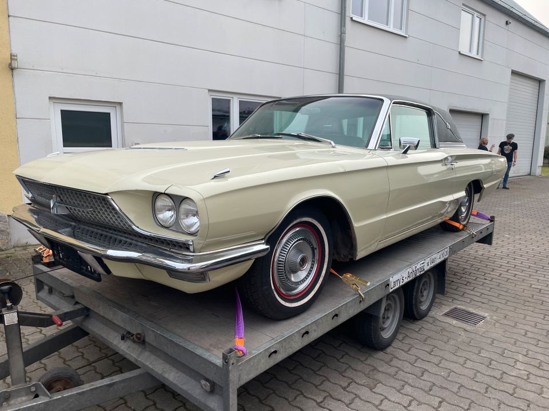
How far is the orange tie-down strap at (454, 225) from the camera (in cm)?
445.7
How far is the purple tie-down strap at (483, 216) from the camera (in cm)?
510.5
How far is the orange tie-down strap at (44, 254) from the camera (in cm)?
311.1
